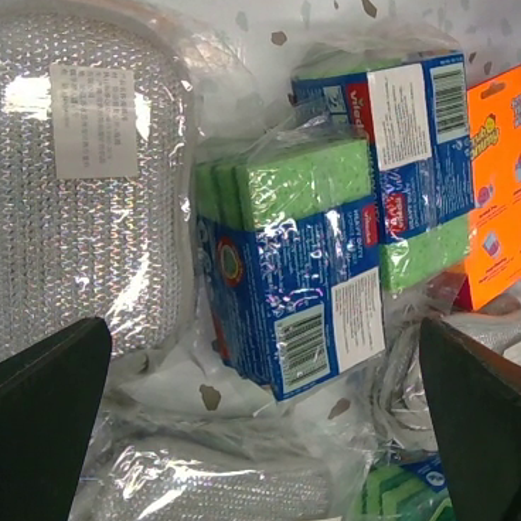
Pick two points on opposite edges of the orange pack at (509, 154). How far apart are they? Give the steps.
Actual span ≈ 15.6 cm
Endpoints: (503, 291), (514, 69)
Span in the image = sqrt((514 - 503)^2 + (291 - 69)^2) = 222 px
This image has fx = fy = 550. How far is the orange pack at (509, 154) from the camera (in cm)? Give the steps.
Depth = focal length * actual span / span in the image = 550 * 15.6 / 222 = 38.6 cm
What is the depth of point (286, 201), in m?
0.251
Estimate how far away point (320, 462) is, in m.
0.301
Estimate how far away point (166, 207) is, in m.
0.225
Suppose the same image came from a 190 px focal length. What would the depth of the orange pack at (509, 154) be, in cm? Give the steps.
Depth = focal length * actual span / span in the image = 190 * 15.6 / 222 = 13.4 cm
